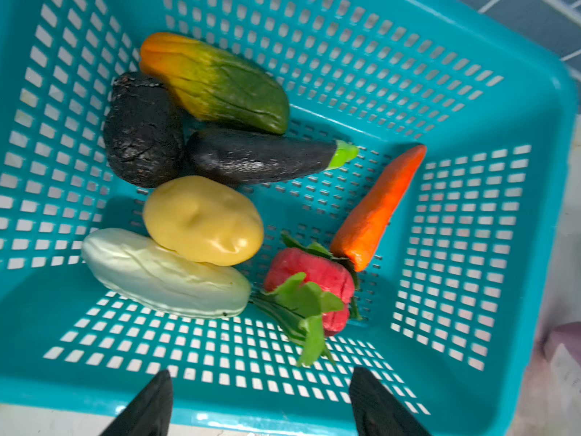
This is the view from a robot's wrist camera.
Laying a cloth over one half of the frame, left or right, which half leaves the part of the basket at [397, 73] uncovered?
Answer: left
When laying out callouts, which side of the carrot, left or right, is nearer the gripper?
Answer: left
